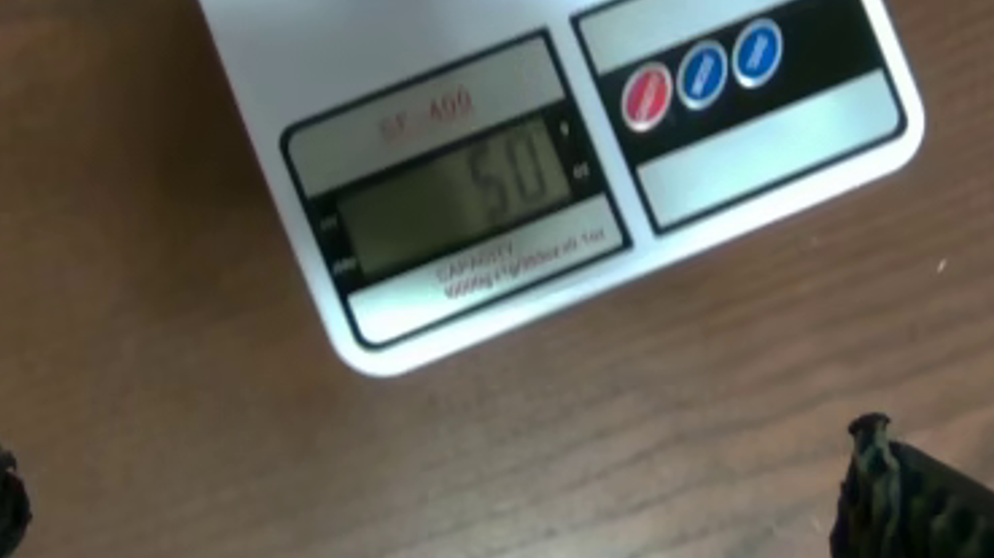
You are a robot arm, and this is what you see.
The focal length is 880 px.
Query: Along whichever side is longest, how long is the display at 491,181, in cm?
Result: About 5.1cm.
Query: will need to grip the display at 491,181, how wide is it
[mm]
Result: About 21mm.
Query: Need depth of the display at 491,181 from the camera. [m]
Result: About 0.204m.
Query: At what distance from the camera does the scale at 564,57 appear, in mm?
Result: About 206mm.
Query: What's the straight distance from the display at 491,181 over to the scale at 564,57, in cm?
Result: About 3.4cm.
